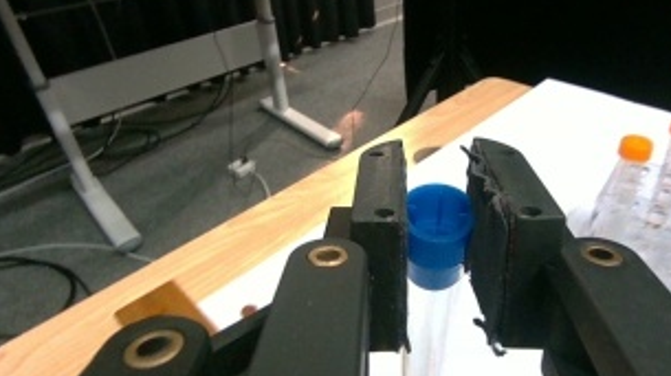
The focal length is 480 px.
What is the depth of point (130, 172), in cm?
166.8
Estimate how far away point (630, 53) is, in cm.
114.5
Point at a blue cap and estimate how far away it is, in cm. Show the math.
Location: (438, 203)
Edge pixels: (440, 185), (440, 289)
Size in pixels = 289 - 185 = 104 px
Actual size ≈ 2.1 cm
Distance from the camera = focal length · actual size / size in pixels = 480 · 2.1 / 104 = 9.7 cm
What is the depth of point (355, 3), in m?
2.59
